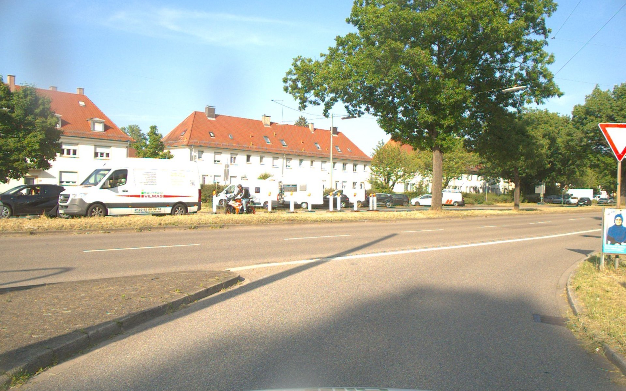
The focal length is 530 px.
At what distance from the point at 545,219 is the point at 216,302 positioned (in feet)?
96.2

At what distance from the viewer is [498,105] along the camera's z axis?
34332 mm

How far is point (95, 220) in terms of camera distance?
729 inches

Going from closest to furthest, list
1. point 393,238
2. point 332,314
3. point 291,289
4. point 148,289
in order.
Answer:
point 332,314 < point 148,289 < point 291,289 < point 393,238

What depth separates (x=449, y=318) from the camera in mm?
6751

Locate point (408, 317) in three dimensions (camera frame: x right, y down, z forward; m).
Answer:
(1.15, 1.52, 6.75)

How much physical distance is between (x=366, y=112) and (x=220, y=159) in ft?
129

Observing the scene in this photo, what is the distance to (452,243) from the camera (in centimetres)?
1671

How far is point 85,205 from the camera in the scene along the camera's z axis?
67.3 feet

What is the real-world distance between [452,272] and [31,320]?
7.77 metres

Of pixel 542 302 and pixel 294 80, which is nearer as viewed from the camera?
pixel 542 302

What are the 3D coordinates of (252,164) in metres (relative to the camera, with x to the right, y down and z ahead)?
(-8.90, -3.60, 71.69)

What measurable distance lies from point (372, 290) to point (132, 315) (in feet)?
12.9

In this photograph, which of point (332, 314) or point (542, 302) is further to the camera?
point (542, 302)

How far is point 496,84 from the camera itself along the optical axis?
3135cm

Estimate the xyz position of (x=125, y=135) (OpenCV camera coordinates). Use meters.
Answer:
(-21.82, -6.20, 59.60)

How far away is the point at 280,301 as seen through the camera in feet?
24.1

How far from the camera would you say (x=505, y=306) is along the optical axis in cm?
773

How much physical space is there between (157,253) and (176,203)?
1157 centimetres

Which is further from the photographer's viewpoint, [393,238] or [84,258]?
[393,238]

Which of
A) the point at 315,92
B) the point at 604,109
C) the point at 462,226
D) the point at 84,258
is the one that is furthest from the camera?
the point at 604,109

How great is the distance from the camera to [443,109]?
2965cm

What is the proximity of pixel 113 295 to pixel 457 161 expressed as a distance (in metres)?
71.2
